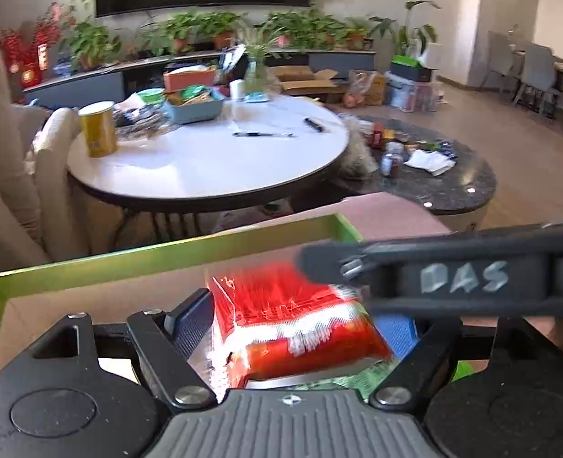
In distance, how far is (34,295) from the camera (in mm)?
201

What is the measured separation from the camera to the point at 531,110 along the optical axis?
3340 millimetres

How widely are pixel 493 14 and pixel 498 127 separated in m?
1.848

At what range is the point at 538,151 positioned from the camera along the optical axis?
2.294 metres

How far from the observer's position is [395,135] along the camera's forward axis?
1.069 m

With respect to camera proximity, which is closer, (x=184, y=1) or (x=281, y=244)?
(x=281, y=244)

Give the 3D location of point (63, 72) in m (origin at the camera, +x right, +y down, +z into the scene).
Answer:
(-1.395, -0.969, 1.684)

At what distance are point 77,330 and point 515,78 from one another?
4815 millimetres

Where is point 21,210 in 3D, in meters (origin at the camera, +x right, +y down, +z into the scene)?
(-0.427, -0.025, 0.443)

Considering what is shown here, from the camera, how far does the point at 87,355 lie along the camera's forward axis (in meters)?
0.068

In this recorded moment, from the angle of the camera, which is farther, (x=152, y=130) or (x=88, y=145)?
(x=152, y=130)

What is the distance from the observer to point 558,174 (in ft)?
6.473

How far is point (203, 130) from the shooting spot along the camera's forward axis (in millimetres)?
846

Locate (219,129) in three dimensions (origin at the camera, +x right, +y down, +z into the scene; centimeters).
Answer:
(-16.2, -25.7, 85.8)

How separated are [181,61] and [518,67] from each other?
12.666ft

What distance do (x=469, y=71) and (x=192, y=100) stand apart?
3.883 metres

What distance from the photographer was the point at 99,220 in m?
1.103

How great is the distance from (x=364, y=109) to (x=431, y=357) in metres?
2.572

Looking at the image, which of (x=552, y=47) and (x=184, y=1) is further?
(x=552, y=47)

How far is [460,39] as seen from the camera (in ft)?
10.669

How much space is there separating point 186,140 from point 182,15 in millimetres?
1636

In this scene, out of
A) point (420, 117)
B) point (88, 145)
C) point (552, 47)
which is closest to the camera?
point (88, 145)

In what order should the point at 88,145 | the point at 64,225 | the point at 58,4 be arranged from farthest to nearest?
the point at 58,4, the point at 88,145, the point at 64,225
